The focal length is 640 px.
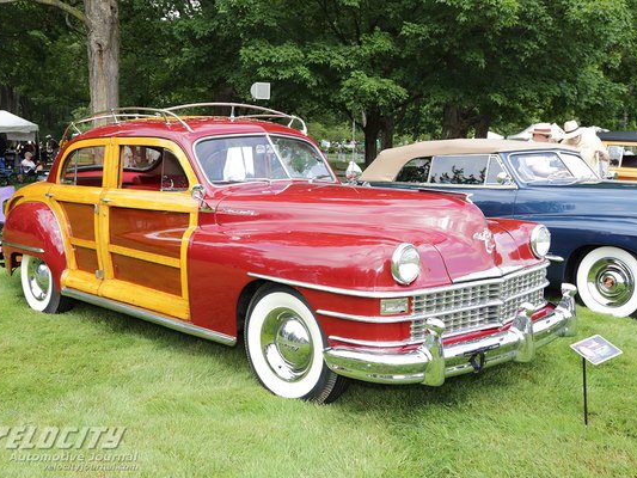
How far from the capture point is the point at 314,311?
3.77 meters

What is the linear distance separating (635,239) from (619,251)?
0.24 m

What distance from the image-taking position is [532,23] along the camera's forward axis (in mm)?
15350

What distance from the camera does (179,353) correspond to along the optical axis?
16.6 ft

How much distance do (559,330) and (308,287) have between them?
185cm

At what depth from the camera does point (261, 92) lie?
467 inches

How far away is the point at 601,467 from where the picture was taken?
331 centimetres

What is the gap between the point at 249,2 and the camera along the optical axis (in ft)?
52.0

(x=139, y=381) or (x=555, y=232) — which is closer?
(x=139, y=381)

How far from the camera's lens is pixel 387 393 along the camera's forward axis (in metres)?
4.24

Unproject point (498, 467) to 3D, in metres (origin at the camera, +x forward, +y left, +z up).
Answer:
(3.29, -0.92, -1.17)

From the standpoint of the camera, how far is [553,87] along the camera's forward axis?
1661 centimetres

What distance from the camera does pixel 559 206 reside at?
6567 millimetres

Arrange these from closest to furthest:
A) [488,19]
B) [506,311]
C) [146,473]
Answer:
[146,473] → [506,311] → [488,19]

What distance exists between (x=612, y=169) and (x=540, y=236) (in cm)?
917

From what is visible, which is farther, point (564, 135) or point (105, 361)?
point (564, 135)

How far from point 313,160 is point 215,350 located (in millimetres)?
1822

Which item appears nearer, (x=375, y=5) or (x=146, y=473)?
(x=146, y=473)

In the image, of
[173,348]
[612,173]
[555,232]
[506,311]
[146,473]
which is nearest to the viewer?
[146,473]

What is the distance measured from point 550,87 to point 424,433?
1484cm

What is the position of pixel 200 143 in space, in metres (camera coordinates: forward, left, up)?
(4.94, 0.92, 0.73)

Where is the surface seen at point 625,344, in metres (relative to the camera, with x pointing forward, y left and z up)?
(5.26, -2.49, -0.86)

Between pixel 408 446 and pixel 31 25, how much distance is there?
22.1 m
